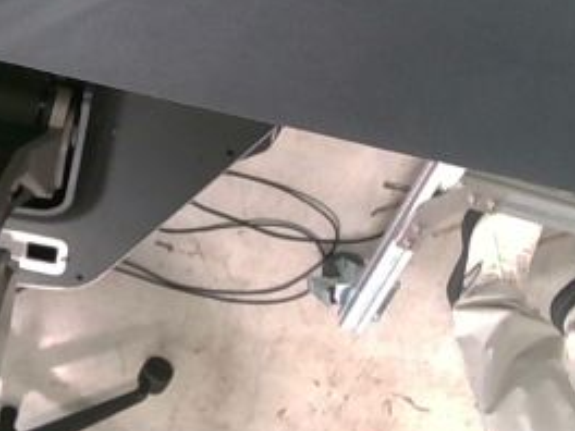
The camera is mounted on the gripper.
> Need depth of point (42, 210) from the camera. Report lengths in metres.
0.980
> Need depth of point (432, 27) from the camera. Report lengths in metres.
0.244
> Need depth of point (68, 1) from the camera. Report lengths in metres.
0.231
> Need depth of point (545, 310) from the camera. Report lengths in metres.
1.499
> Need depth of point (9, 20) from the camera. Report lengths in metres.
0.233
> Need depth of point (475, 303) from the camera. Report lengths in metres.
1.465
